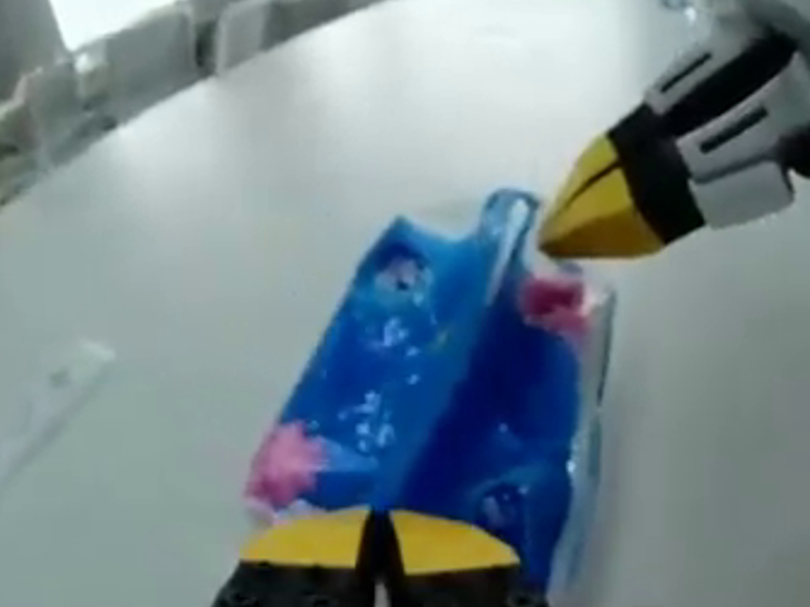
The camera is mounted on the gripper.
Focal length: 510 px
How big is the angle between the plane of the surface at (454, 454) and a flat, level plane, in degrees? Approximately 43°.
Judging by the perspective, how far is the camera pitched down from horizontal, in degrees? Approximately 40°.
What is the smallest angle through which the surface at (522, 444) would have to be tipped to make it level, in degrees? Approximately 19°.
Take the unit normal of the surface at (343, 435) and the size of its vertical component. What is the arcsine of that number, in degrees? Approximately 83°.
